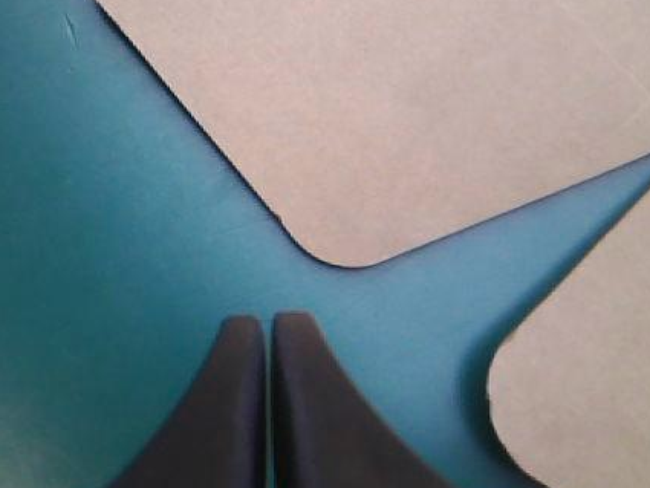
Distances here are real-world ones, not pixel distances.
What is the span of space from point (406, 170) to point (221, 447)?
0.452 ft

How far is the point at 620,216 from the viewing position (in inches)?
8.25

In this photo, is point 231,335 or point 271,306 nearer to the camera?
point 231,335

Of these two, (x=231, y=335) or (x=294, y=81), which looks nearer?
(x=231, y=335)

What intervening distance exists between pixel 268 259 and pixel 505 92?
0.080 meters

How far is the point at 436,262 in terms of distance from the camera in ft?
0.674

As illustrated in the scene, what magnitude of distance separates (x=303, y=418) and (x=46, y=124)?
0.488 ft

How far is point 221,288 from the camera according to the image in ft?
0.661

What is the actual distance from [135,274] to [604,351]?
12.2 centimetres

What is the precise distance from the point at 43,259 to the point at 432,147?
0.360ft

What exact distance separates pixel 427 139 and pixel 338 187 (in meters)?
0.028

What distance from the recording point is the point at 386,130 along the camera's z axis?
0.209 meters

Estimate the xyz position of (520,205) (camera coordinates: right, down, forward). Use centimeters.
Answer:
(5.2, -1.1, 20.9)

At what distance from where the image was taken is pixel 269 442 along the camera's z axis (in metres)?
0.112

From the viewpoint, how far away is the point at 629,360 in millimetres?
203

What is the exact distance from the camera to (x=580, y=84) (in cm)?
21.4

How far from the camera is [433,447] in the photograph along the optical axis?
0.199m

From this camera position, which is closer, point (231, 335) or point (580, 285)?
point (231, 335)

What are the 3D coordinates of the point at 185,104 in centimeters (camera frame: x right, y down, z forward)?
(-3.9, -3.9, 20.7)

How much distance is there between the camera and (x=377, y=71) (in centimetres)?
21.1

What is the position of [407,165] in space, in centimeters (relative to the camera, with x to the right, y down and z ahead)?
(2.3, -2.1, 20.8)
